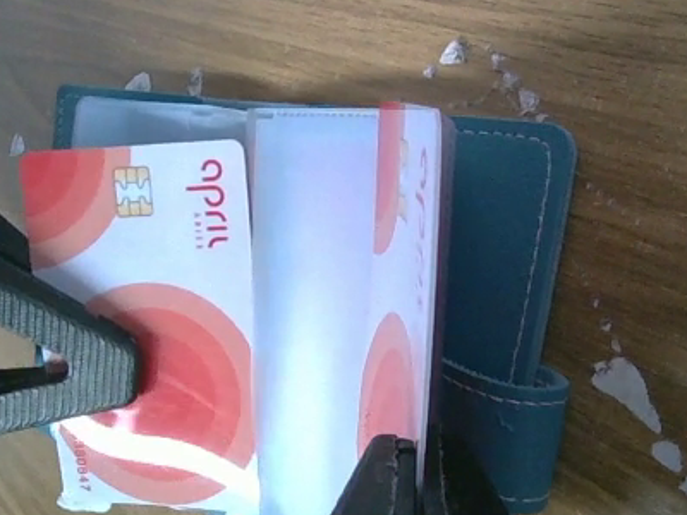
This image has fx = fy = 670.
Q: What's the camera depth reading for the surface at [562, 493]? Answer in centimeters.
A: 11.4 centimetres.
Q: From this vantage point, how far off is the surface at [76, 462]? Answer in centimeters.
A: 17.1 centimetres.
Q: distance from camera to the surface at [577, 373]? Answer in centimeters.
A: 11.2 centimetres.
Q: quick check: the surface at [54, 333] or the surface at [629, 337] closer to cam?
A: The surface at [629, 337].
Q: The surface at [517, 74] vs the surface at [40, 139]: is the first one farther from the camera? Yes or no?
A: No.
